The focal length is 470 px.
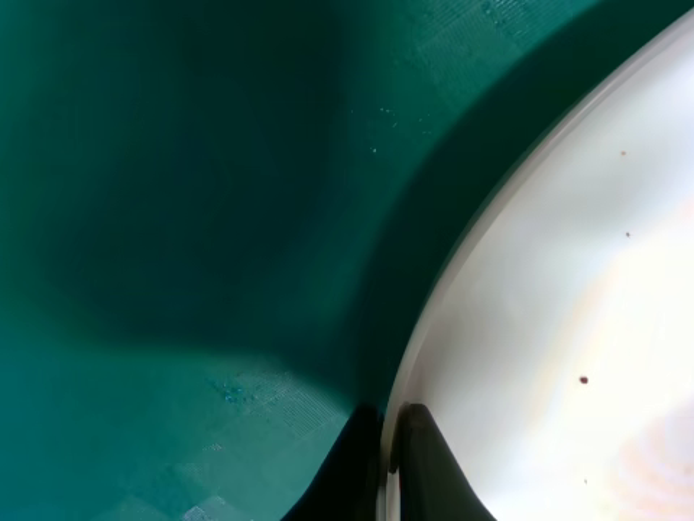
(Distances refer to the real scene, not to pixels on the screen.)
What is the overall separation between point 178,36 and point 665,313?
103 mm

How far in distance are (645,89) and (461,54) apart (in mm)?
32

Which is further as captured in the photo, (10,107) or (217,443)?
(217,443)

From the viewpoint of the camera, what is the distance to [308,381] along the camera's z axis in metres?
0.096

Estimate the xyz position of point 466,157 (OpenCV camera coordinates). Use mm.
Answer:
(21, -18, 79)

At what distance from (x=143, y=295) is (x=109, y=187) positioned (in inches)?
0.79

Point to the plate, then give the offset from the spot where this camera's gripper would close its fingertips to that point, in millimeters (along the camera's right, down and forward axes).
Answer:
[649, 290], offset (54, -28, -5)

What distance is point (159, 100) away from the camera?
74 mm

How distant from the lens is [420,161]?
3.12 inches

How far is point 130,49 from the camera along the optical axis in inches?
2.80

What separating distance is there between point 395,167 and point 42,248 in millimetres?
60

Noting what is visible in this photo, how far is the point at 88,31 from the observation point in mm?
70

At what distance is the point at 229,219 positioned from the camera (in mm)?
82

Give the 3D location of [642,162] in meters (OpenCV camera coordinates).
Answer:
(0.053, -0.017, 0.079)

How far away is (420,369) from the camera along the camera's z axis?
0.306 feet

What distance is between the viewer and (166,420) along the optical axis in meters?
0.098
